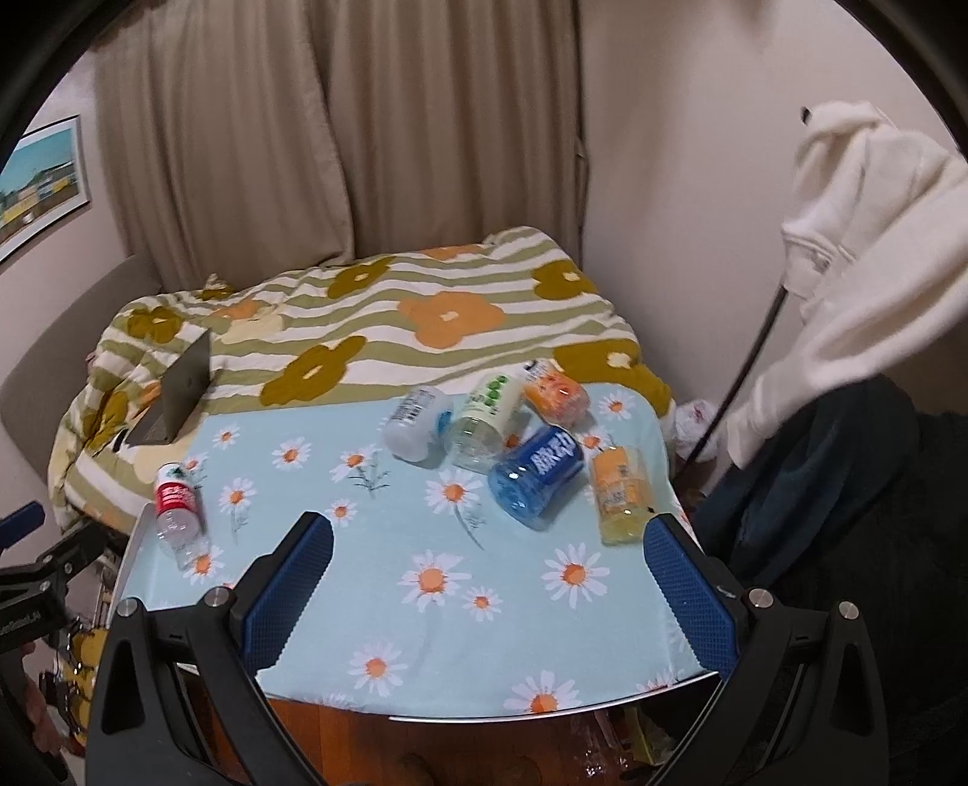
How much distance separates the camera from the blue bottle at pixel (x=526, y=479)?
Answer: 13.2 inches.
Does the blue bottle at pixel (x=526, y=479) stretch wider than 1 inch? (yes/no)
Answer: Yes.
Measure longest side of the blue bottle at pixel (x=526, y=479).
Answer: 3.9 inches.
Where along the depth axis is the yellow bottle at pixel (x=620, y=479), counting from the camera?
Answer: 13.0 inches.
